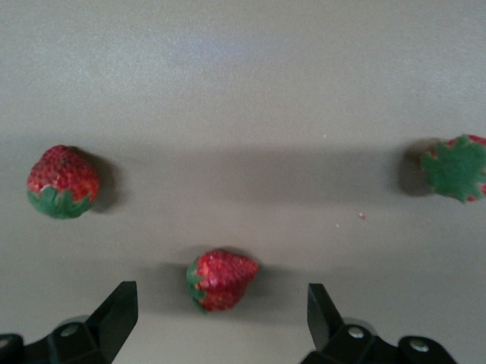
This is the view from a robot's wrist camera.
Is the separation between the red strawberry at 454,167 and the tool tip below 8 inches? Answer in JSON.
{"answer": true}
